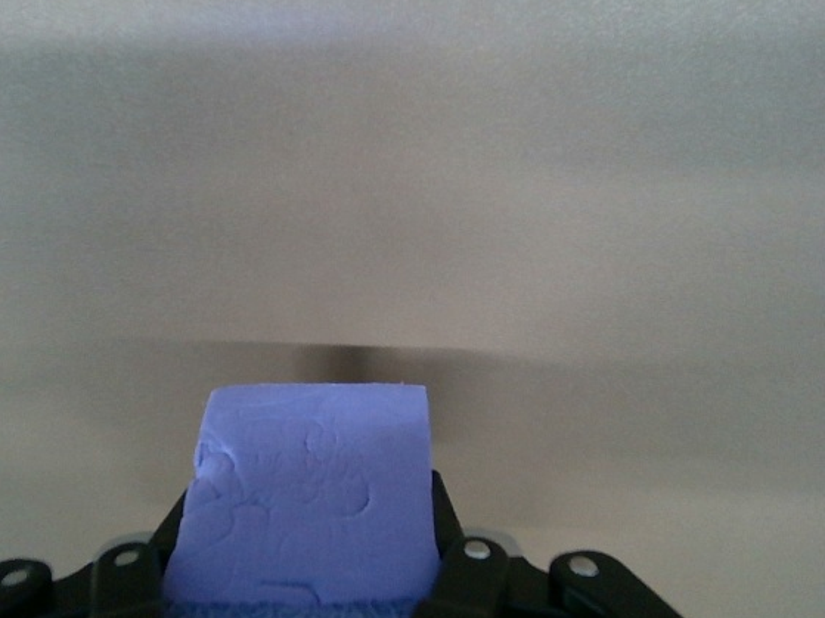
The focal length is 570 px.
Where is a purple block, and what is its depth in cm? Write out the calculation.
Position in the image: (309, 500)
Opposite edges: (186, 496), (430, 492)
Size in pixels = sqrt((430 - 186)**2 + (496 - 492)**2) = 244 px
True size ~ 5.3 cm
Depth = focal length * true size / size in pixels = 570 * 5.3 / 244 = 12.4 cm
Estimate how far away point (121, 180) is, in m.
0.170
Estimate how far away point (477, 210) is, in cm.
16.2
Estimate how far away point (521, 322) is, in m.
0.176
